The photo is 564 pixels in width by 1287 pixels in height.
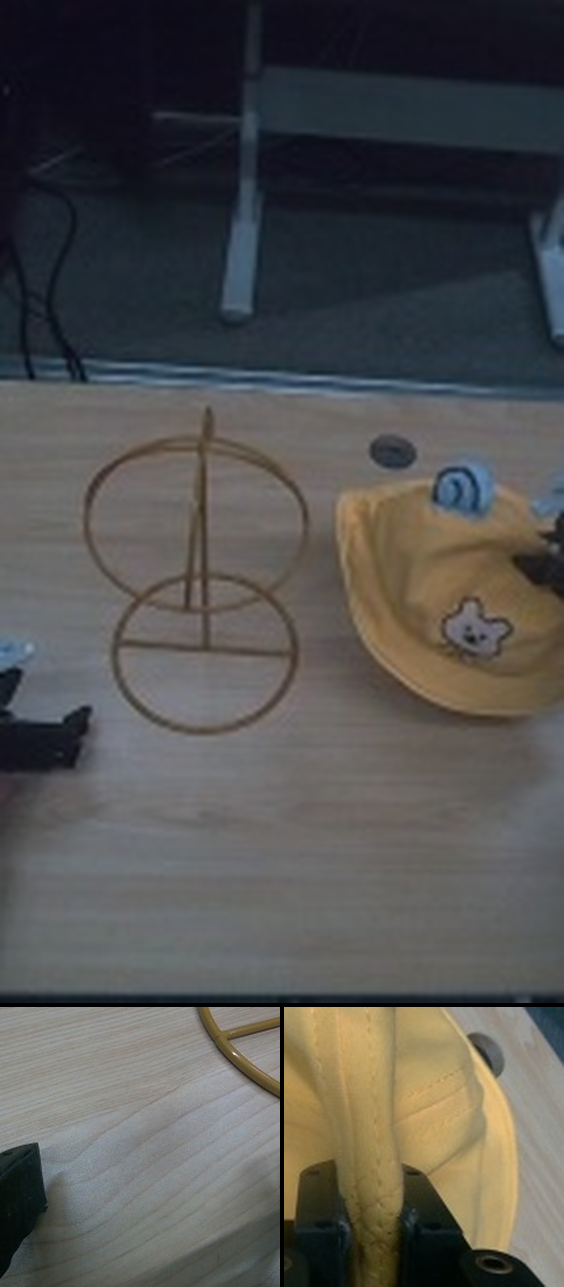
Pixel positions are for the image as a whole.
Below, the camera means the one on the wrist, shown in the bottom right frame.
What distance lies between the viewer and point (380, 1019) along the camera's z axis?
86 mm

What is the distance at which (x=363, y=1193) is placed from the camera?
0.282 feet

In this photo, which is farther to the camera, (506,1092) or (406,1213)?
(506,1092)

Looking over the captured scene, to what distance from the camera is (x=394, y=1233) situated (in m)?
0.086

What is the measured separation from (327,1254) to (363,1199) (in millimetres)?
15

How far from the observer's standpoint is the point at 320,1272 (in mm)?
75

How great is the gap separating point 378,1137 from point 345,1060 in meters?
0.016

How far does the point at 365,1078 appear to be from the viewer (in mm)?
85

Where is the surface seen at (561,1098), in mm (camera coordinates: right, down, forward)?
(132, -48, 477)

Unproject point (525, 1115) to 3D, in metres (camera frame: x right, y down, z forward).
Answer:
(0.093, -0.029, 0.447)

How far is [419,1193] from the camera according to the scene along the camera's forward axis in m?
0.092

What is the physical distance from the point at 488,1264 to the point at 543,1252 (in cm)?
35.3

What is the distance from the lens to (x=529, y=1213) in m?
0.414

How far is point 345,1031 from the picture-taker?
0.084m

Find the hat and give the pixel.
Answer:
(294, 1121)

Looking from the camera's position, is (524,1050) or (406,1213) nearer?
(406,1213)

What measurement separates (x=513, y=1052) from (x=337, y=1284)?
1.371 ft
